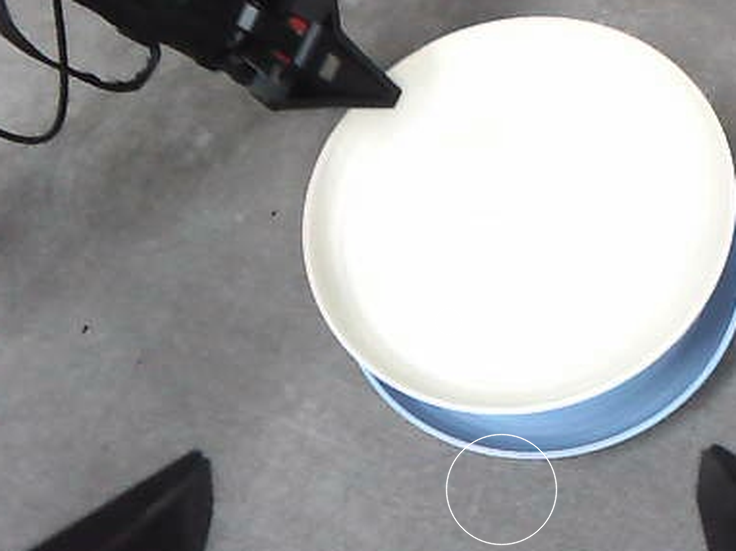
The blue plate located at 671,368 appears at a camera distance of 0.383 metres.
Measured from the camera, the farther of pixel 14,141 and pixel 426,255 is pixel 14,141.
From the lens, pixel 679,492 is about 0.374 metres away.
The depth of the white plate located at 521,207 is 0.417 metres.
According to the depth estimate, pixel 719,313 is 0.388 metres from the camera.
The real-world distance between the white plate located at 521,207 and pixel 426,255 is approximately 0.052 metres.
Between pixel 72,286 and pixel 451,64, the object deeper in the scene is pixel 72,286.
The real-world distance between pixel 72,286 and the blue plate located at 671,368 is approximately 0.338 metres.
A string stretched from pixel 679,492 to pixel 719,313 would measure 0.084 metres.
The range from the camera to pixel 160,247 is 0.517 metres.
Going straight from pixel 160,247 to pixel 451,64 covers 0.202 metres.
